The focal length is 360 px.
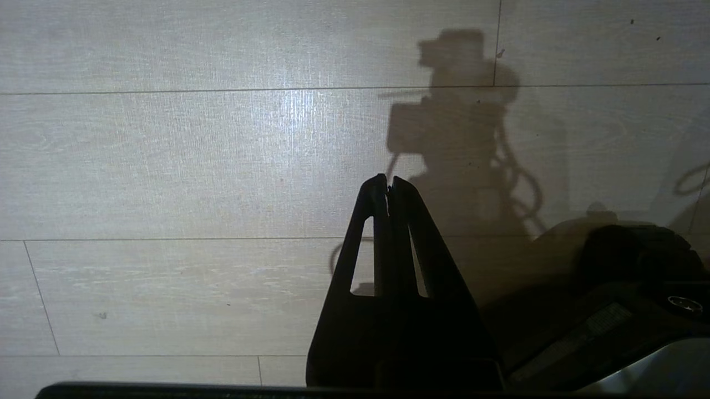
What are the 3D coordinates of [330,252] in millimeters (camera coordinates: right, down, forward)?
(-36, 70, 497)

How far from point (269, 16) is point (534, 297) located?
510 millimetres

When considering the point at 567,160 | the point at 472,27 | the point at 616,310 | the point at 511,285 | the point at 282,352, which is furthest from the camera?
the point at 282,352

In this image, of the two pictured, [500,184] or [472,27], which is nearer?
[472,27]

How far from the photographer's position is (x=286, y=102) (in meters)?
0.440

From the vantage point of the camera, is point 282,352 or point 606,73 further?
point 282,352

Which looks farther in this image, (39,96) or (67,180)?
(67,180)

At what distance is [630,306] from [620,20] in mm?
324

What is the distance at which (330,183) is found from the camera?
469 millimetres

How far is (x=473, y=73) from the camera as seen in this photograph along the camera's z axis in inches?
16.90

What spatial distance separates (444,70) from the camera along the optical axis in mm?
429

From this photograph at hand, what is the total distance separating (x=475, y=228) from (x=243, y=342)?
38.1 cm

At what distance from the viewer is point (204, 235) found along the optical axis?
492mm

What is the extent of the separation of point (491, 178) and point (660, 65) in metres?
0.230

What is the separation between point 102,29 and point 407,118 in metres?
0.373

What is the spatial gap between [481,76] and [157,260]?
1.619 ft

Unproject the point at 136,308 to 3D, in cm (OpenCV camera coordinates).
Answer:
(-32.7, 15.9, 53.0)

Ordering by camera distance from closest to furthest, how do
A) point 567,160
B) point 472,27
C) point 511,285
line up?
1. point 472,27
2. point 567,160
3. point 511,285

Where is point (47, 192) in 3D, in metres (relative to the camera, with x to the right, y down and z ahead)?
(-0.416, -0.012, 0.480)

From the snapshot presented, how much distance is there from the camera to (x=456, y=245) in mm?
494

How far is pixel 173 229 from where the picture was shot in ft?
1.610

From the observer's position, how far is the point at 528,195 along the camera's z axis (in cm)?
47.3

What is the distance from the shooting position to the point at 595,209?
47.7cm
